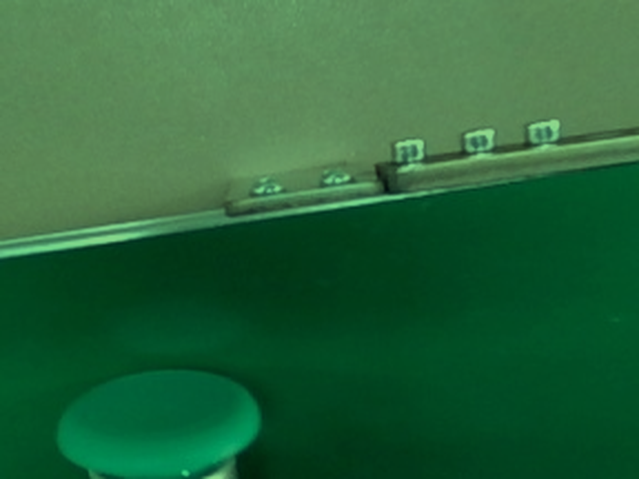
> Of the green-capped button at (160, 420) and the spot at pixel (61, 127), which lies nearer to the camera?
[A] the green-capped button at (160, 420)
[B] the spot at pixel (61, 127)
A
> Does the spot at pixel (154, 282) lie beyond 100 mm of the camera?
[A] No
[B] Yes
B
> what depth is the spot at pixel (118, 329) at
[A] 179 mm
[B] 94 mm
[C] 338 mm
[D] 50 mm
A
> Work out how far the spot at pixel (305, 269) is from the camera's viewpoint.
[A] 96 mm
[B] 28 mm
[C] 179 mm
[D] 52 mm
C
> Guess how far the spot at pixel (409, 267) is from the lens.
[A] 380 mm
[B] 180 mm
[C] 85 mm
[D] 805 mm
B
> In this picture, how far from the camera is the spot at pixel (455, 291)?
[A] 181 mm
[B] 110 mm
A
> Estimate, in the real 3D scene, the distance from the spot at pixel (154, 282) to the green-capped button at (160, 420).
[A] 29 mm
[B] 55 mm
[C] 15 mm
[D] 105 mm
A
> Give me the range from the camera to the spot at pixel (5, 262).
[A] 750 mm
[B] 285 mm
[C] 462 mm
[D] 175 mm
D
